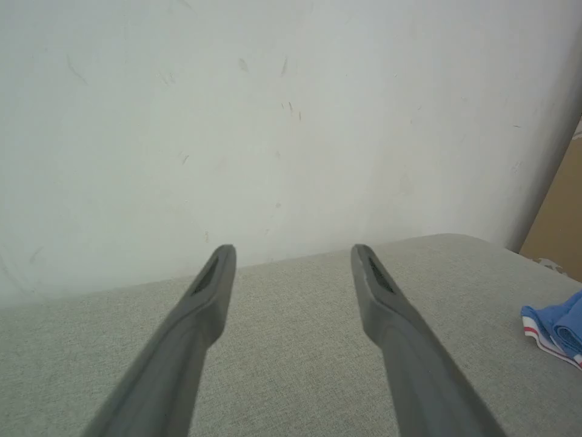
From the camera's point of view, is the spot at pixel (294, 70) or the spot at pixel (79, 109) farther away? spot at pixel (294, 70)
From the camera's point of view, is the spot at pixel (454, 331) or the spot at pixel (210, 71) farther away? spot at pixel (210, 71)
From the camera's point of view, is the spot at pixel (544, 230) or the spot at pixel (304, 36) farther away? spot at pixel (544, 230)
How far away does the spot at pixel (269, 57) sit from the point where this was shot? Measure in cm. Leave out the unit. 41.4
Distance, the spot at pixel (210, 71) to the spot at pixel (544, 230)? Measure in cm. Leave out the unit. 102.3
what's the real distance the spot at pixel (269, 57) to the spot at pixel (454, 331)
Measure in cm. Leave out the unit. 40.8
